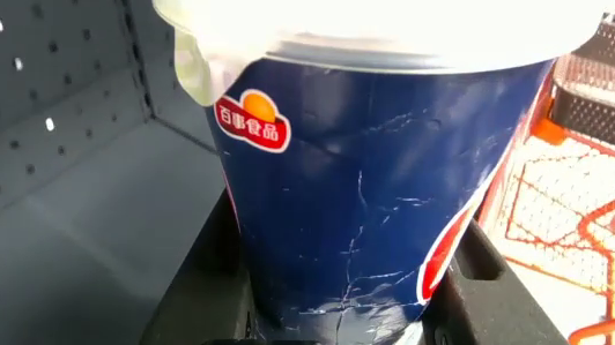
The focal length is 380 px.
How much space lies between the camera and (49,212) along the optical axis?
0.765 ft

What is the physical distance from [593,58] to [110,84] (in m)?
0.971

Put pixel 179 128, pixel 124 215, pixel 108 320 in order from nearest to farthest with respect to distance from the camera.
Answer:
pixel 108 320
pixel 124 215
pixel 179 128

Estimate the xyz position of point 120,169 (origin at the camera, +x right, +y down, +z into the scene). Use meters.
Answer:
(-0.134, -0.002, 0.267)

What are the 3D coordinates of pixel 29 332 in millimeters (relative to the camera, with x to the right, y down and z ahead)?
(-143, 83, 188)

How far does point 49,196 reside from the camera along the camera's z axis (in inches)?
9.48

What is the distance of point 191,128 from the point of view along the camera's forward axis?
11.88 inches

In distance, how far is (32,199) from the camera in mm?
237

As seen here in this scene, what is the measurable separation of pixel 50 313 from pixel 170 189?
0.330 feet

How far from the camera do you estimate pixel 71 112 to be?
259 mm

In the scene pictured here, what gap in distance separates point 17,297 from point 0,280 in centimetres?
1.5

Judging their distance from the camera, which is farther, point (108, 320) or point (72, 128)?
point (72, 128)

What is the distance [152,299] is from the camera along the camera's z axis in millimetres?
212

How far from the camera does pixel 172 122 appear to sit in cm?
30.1

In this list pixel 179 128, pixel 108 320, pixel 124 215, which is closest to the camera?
pixel 108 320

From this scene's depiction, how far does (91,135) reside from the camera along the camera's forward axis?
27.3cm

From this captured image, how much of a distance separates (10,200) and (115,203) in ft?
0.204

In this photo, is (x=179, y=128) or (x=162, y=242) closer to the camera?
(x=162, y=242)

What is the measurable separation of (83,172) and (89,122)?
0.037 metres

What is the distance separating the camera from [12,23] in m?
0.216

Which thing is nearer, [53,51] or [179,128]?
[53,51]

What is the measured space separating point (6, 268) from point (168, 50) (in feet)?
0.599

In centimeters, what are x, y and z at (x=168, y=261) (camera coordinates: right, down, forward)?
(-8.6, 5.5, 22.8)
